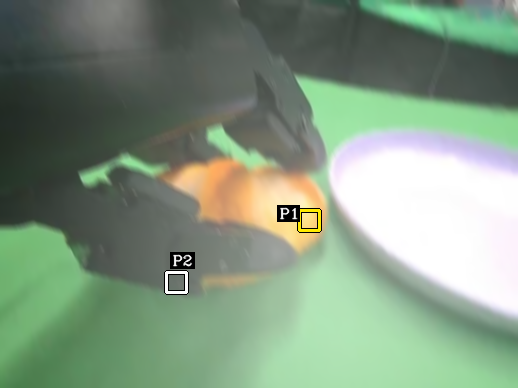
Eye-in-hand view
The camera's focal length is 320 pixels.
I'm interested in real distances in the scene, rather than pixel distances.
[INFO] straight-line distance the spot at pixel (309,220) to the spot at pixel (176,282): 8 cm
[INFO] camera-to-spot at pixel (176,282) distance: 10 cm
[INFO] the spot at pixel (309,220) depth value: 15 cm
